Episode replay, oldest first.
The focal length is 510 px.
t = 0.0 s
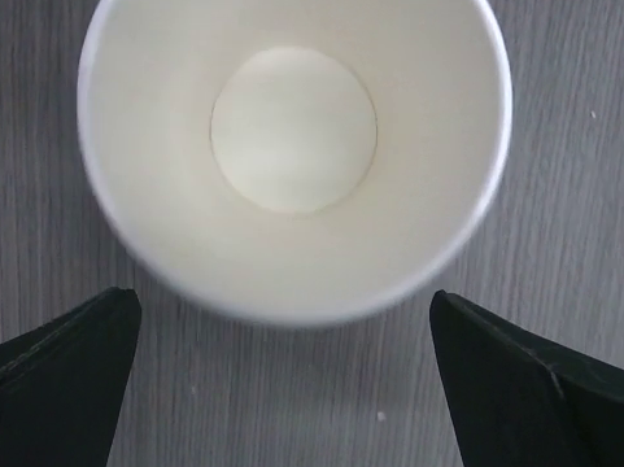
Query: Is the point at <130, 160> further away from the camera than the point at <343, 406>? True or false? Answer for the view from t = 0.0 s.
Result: false
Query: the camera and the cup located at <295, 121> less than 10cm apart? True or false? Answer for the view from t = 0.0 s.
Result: false
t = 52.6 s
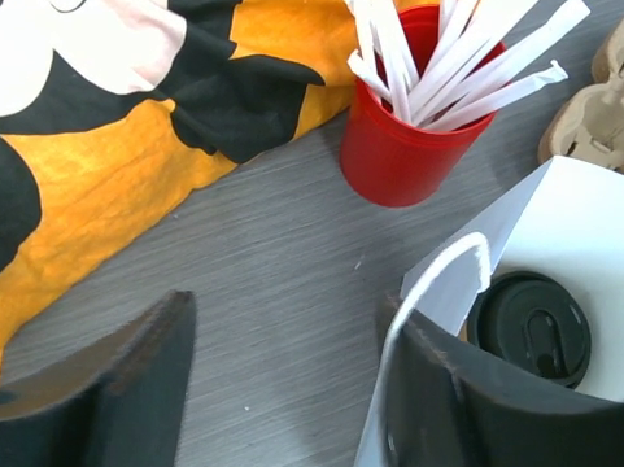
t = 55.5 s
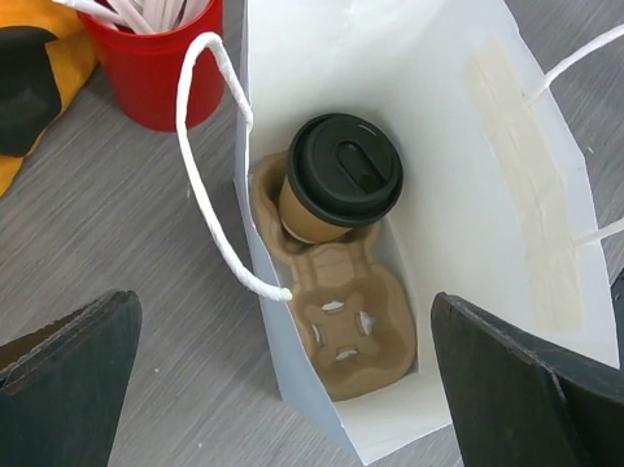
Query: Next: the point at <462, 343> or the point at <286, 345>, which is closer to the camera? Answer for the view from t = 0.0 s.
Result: the point at <462, 343>
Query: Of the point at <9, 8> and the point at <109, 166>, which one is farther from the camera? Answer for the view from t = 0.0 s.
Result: the point at <9, 8>
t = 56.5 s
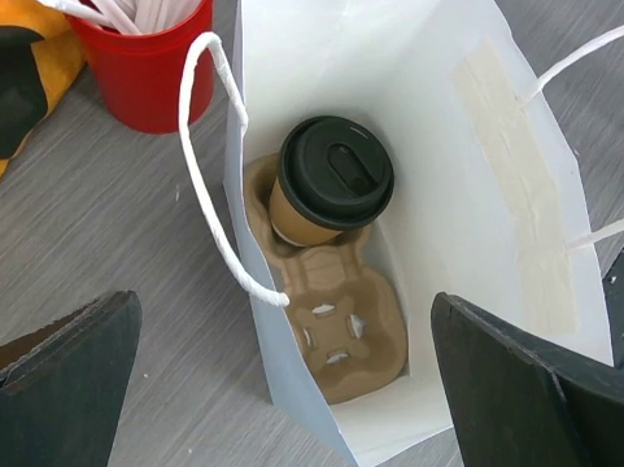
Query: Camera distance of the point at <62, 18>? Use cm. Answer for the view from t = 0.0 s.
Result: 18.4cm
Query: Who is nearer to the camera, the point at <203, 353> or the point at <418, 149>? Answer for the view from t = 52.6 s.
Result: the point at <418, 149>
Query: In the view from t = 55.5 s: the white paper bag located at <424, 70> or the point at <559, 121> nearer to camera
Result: the point at <559, 121>
